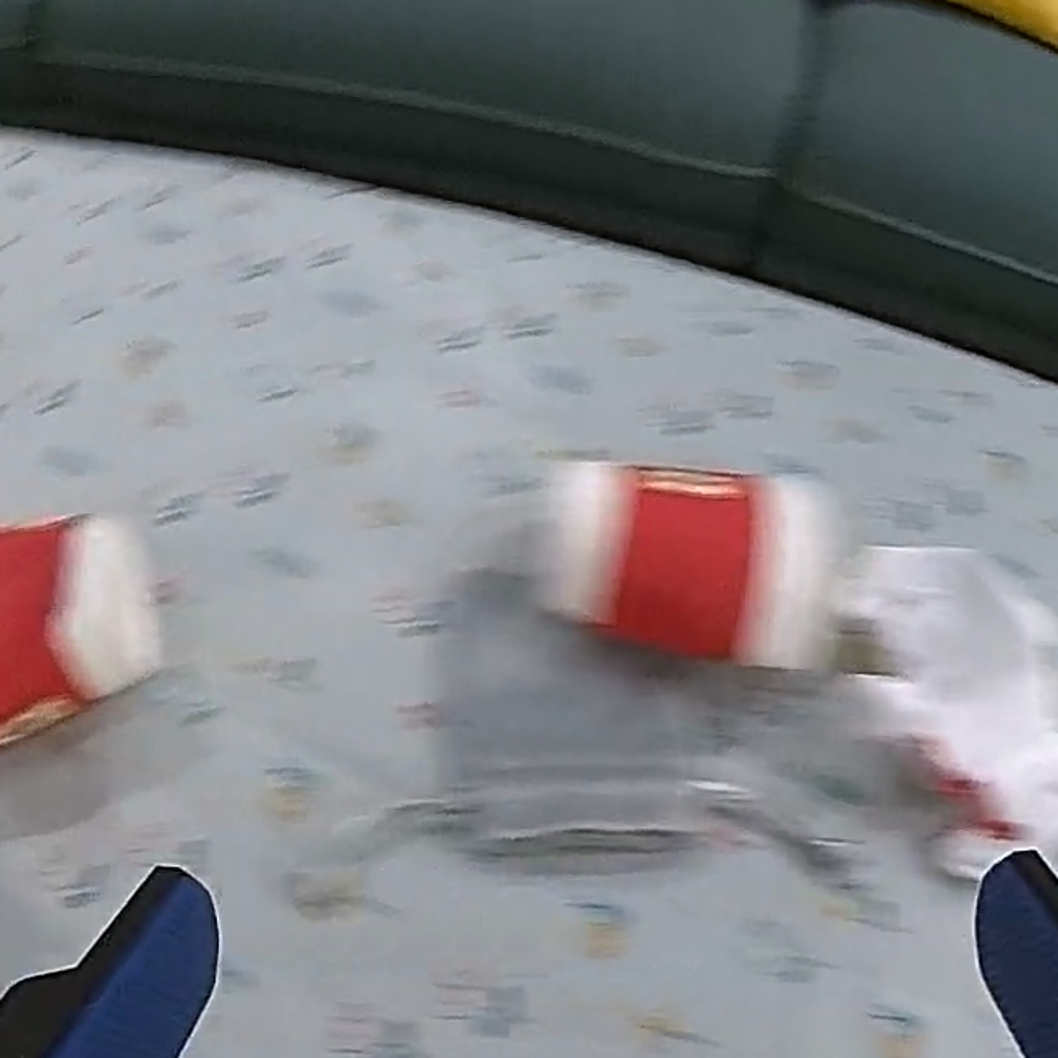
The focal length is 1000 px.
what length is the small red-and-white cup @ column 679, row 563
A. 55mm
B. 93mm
B
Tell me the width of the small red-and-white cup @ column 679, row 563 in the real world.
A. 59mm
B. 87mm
A
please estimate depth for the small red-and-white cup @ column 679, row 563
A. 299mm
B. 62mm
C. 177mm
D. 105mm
A
